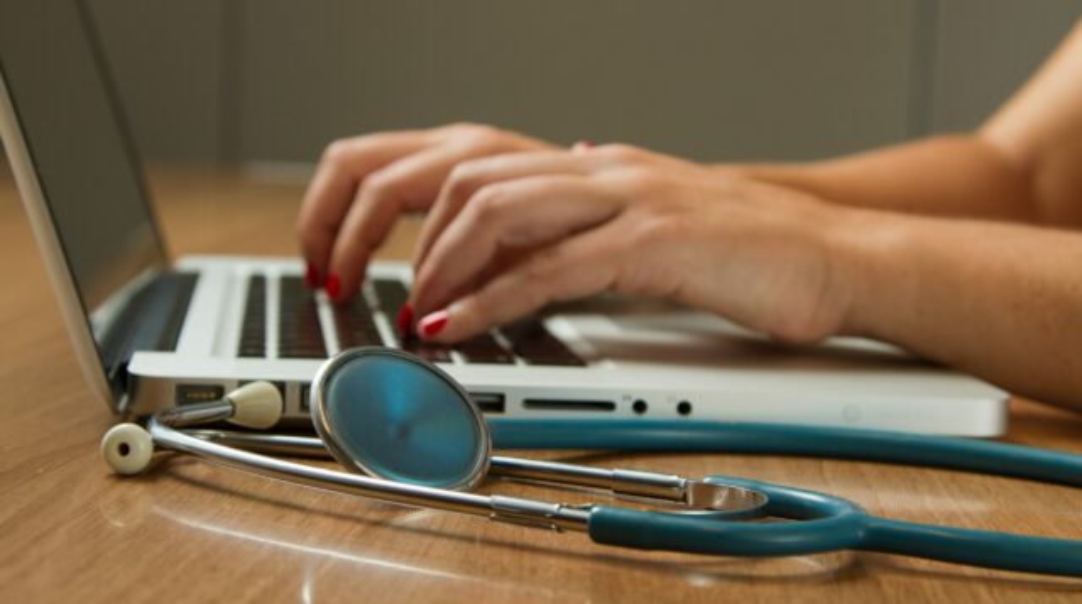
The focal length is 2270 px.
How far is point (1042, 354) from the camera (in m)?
0.656
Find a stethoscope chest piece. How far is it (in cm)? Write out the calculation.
Pixel: (399, 420)
Opposite edges: (315, 379), (487, 462)
Apparent size = sqrt((487 - 315)^2 + (462 - 379)^2) = 191 px
Actual size ≈ 4.4 cm
Distance from the camera = focal length * actual size / apparent size = 2270 * 4.4 / 191 = 52.3 cm
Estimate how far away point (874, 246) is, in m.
0.688
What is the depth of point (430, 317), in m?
0.678
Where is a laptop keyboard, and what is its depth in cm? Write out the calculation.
Pixel: (367, 330)
Opposite edges: (245, 313), (584, 364)
Apparent size = sqrt((584 - 245)^2 + (364 - 313)^2) = 343 px
Actual size ≈ 10.5 cm
Distance from the camera = focal length * actual size / apparent size = 2270 * 10.5 / 343 = 69.5 cm
